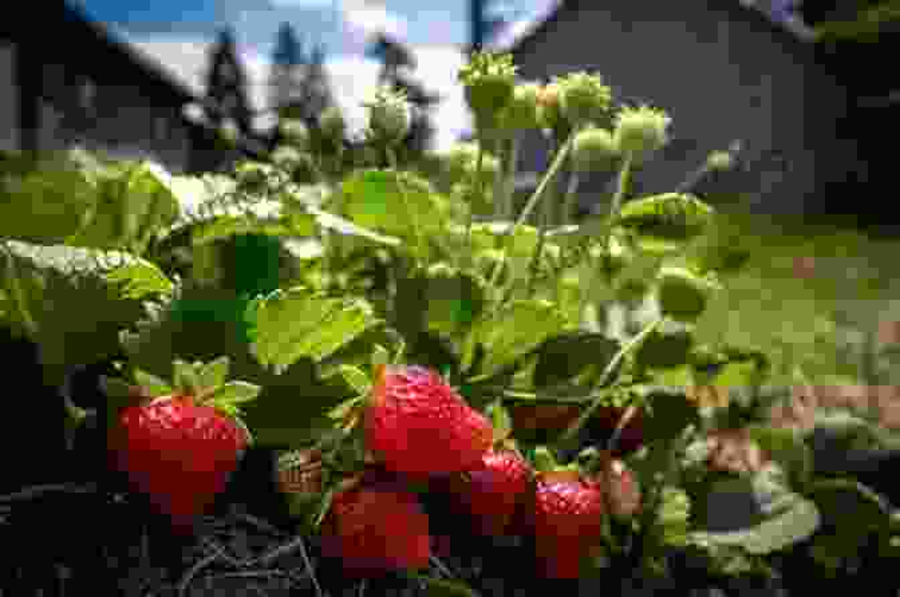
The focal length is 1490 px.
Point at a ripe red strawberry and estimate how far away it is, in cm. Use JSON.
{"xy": [177, 454], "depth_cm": 37.2}
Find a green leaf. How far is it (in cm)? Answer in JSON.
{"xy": [768, 530], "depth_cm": 52.7}
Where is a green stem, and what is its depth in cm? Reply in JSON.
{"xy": [531, 206], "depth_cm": 47.5}
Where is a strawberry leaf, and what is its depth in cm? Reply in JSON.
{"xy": [306, 325], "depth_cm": 39.8}
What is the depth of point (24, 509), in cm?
38.9
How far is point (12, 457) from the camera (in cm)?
39.9
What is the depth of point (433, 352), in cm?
47.1
